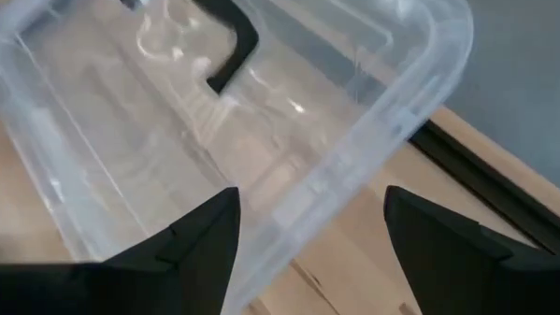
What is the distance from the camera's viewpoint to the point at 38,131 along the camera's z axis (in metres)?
0.393

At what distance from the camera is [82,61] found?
1.349 ft

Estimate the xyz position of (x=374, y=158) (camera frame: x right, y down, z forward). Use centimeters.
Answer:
(8.1, 0.1, 25.9)

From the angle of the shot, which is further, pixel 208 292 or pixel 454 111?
pixel 454 111

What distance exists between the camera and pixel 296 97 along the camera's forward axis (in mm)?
300

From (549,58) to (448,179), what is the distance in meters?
0.135

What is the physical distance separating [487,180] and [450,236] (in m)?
0.190

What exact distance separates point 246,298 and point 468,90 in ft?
0.851

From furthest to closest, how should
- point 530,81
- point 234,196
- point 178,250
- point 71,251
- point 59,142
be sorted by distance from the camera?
point 59,142
point 71,251
point 530,81
point 234,196
point 178,250

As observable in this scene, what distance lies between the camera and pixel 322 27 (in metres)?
0.316

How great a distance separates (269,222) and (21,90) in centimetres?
41.7

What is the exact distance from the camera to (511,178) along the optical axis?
0.702 feet

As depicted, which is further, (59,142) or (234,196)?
(59,142)

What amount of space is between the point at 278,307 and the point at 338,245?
0.071 metres

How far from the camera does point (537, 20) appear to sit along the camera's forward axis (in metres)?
0.255

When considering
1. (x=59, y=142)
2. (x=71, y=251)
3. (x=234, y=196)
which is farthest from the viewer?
(x=59, y=142)

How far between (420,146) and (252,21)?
0.230m

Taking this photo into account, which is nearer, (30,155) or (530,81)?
(530,81)

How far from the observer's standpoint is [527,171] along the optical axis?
0.214 m

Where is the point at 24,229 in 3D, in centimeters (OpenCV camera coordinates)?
(-29.2, 8.2, 35.1)

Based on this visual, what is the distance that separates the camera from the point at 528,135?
0.757ft

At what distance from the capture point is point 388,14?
0.975 ft

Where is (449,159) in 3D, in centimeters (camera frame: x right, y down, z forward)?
(13.4, 0.1, 23.6)
